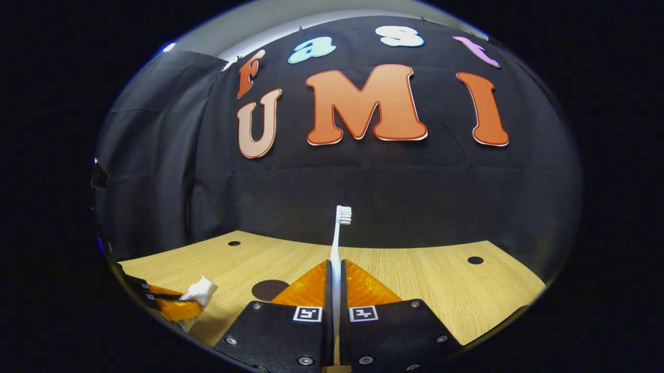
The spot at pixel (x=395, y=263) sits deeper in the scene than the spot at pixel (x=368, y=312), by 33.4 cm.
The spot at pixel (x=431, y=197) sits deeper in the scene than the spot at pixel (x=349, y=280), by 30.7 cm.
Measured in 3D, the distance from the spot at pixel (x=368, y=312) to the spot at pixel (x=349, y=280) is 4.8 cm.
The spot at pixel (x=370, y=101) has a depth from the camera of 40.6 cm.
The segment joining the spot at pixel (x=368, y=103) and the spot at pixel (x=431, y=197) has a length of 35.5 cm.
In this image, the depth of the spot at pixel (x=368, y=103) is roughly 40.9 cm.
